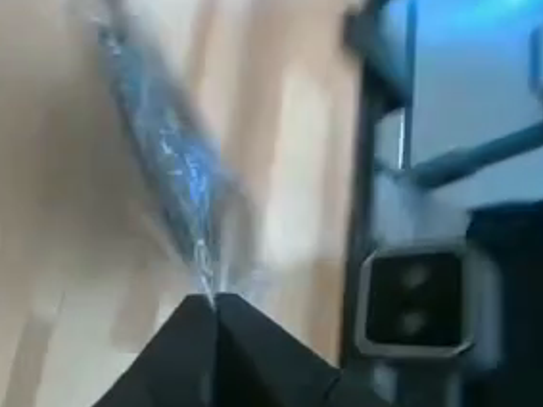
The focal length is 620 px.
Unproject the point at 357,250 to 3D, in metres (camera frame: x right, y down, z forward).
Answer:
(0.037, 0.021, 0.286)

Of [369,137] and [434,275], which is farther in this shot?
[369,137]

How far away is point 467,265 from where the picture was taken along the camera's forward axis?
0.25 m

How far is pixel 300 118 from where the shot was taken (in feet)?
0.90

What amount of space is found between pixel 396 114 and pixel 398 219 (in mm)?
62

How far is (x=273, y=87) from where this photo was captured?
26.4cm

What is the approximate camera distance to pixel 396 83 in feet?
1.10

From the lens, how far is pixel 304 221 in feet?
0.86

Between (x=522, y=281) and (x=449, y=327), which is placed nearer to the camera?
(x=449, y=327)

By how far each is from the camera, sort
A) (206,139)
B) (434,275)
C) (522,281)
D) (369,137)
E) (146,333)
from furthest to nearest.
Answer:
(522,281) → (369,137) → (434,275) → (206,139) → (146,333)

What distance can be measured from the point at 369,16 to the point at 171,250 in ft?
0.63

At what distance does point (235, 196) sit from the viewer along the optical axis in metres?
0.23

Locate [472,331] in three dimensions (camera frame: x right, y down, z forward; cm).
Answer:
(7.1, 4.6, 23.9)

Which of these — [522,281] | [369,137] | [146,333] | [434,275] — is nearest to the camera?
[146,333]

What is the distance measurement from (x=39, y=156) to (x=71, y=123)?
0.054 feet

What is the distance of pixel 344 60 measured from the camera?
31.5 centimetres

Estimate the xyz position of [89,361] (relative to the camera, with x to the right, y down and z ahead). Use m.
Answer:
(-0.051, 0.045, 0.169)

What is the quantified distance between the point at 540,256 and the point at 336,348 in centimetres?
59.0

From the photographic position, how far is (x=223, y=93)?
23.8 cm

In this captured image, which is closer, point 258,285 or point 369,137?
point 258,285

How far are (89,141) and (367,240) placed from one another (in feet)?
0.49

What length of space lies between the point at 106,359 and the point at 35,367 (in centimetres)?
2.3

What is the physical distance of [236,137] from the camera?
0.24 meters
